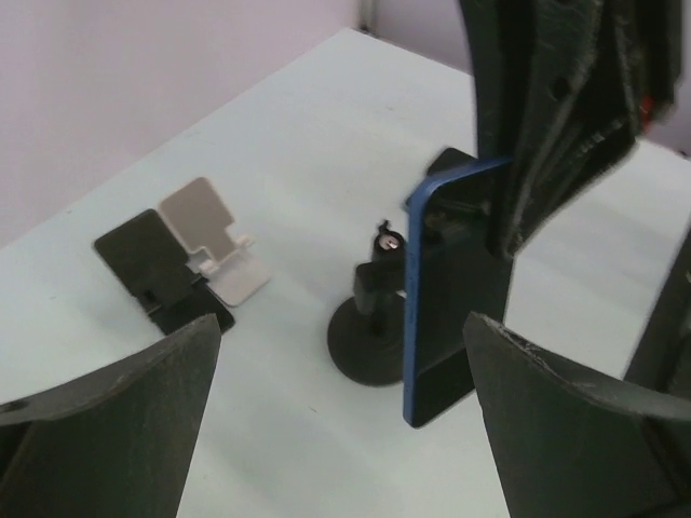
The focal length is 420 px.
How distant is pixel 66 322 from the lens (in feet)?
1.61

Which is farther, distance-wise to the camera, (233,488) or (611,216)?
(611,216)

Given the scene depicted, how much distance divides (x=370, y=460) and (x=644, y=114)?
350mm

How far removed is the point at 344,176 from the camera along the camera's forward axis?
61.8 centimetres

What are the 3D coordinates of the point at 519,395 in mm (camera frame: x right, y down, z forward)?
(42, 33, 103)

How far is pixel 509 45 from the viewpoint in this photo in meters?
0.17

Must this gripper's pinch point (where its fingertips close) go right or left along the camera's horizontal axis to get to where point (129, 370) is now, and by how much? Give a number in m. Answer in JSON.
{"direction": "left", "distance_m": 0.047}

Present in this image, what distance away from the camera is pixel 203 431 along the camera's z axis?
0.42 meters

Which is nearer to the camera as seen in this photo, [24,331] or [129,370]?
[129,370]

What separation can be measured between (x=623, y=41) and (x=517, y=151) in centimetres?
5.2

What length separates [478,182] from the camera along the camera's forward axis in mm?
181

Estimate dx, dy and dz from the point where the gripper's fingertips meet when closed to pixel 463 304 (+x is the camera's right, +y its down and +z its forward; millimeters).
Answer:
(59, 4, 61)

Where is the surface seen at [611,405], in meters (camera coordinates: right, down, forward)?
(0.043, 0.023, 0.068)

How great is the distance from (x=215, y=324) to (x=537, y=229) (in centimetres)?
15.8

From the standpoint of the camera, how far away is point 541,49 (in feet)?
0.52

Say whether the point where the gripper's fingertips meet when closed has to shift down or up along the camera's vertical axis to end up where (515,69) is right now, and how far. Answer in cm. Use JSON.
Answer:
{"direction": "up", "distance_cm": 10.0}

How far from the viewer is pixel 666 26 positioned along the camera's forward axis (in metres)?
0.16

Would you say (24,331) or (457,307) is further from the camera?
(24,331)

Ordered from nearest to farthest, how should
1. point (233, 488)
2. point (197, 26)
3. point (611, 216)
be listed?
point (233, 488) → point (611, 216) → point (197, 26)

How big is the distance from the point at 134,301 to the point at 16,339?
0.434 ft

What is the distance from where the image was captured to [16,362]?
462 mm

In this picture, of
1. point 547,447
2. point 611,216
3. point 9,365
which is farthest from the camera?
point 611,216

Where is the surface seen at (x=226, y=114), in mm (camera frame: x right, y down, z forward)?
(-206, -247, 704)

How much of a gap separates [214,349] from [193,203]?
34.8 centimetres

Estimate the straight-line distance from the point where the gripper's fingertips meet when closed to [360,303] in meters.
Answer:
0.17

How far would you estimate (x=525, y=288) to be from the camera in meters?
0.51
